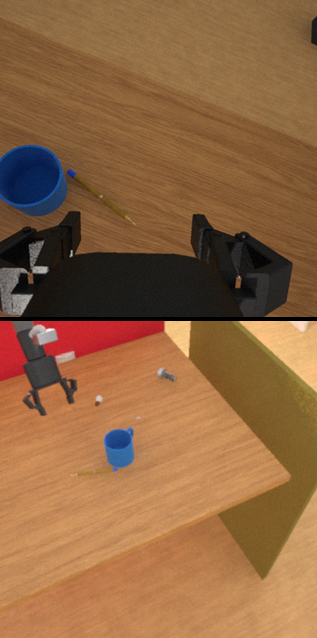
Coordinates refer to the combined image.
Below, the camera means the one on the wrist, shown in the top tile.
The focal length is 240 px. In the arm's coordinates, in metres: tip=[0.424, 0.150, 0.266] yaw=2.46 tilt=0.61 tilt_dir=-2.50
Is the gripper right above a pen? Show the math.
Pen: at (99, 195)
Going straight down, the gripper lands at: (111, 242)
Gap right in the picture ≈ -0.024 m
Gap up in the picture ≈ 0.067 m
Picture right, in the arm's axes = (cos(yaw), sin(yaw)) = (cos(2.46), sin(2.46)) = (-0.777, 0.630)
Picture up, in the arm's axes = (-sin(yaw), cos(yaw)) = (-0.630, -0.777)
Move = gap right * picture right + gap up * picture up = -0.024 * (-0.777, 0.630) + 0.067 * (-0.630, -0.777) = (-0.024, -0.067) m
New position = tip + move = (0.424, 0.150) + (-0.024, -0.067) = (0.400, 0.083) m
Length of the move = sqrt((-0.024)^2 + (-0.067)^2) = 0.071 m
Lined up (within 0.02 m)? 0.071 >= 0.02, so no
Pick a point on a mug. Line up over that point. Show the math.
Mug: at (26, 181)
Going straight down, the gripper lands at: (111, 242)
Gap right in the picture ≈ -0.132 m
Gap up in the picture ≈ 0.083 m
Picture right, in the arm's axes = (cos(yaw), sin(yaw)) = (cos(2.46), sin(2.46)) = (-0.777, 0.630)
Picture up, in the arm's axes = (-sin(yaw), cos(yaw)) = (-0.630, -0.777)
Move = gap right * picture right + gap up * picture up = -0.132 * (-0.777, 0.630) + 0.083 * (-0.630, -0.777) = (0.050, -0.148) m
New position = tip + move = (0.424, 0.150) + (0.050, -0.148) = (0.474, 0.002) m
Length of the move = sqrt(0.050^2 + (-0.148)^2) = 0.156 m
Lined up before the move (within 0.02 m)? 0.156 >= 0.02, so no
